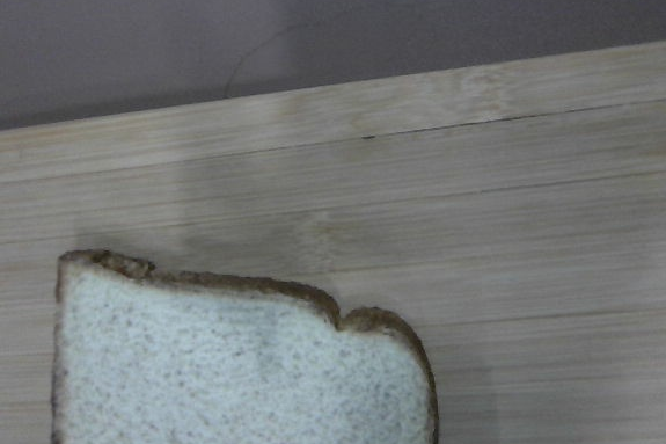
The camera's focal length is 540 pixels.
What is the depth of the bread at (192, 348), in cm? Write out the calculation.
Actual span ≈ 12.9 cm
Edges: (56, 348), (422, 348)
Span in pixels = 422 − 56 = 366 px
Distance = focal length × actual span / span in pixels = 540 × 12.9 / 366 = 19.0 cm
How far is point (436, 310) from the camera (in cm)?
18.5
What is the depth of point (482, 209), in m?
0.18
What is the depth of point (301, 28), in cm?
19.7
